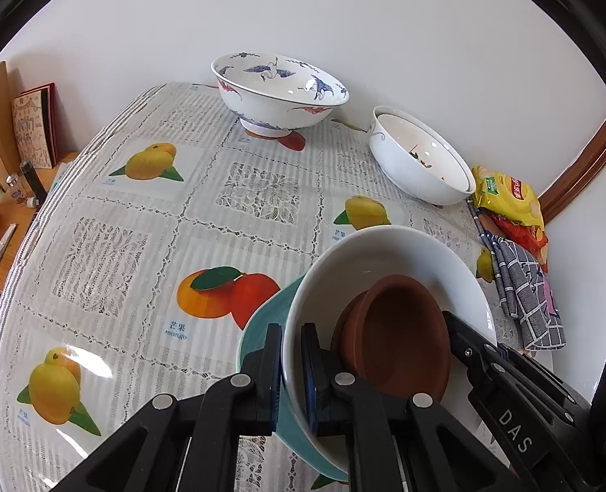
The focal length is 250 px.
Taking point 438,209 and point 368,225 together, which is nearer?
point 368,225

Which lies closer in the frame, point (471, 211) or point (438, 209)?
point (438, 209)

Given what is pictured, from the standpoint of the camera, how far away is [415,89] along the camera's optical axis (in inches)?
14.00

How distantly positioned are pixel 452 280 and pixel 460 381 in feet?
0.20

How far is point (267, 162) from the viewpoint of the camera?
0.28 m

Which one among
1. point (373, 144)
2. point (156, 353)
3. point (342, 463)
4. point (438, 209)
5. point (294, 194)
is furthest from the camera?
point (438, 209)

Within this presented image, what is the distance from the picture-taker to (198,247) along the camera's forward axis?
0.20m

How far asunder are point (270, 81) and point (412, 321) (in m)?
0.38

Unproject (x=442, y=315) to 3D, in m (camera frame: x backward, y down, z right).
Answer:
(-0.121, 0.036, 0.078)

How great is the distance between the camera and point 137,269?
0.17m

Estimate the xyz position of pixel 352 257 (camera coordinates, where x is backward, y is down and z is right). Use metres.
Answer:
(-0.121, 0.005, 0.024)

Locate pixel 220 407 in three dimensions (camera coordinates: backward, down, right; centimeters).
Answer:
(-5.8, 4.5, -2.3)

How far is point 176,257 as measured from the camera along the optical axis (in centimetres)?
18.6

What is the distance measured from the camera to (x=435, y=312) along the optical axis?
0.396ft

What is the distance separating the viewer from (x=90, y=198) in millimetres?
181

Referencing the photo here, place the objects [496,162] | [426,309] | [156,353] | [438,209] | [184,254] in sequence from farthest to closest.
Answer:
[496,162], [438,209], [184,254], [156,353], [426,309]

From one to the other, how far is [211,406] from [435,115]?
0.53 metres

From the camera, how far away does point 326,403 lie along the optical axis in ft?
0.22

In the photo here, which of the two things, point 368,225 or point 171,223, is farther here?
point 368,225

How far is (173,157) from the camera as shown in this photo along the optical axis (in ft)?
0.78

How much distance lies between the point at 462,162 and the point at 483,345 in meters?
0.37

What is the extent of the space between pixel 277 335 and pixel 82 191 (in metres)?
0.25

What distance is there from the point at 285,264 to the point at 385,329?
0.365 feet
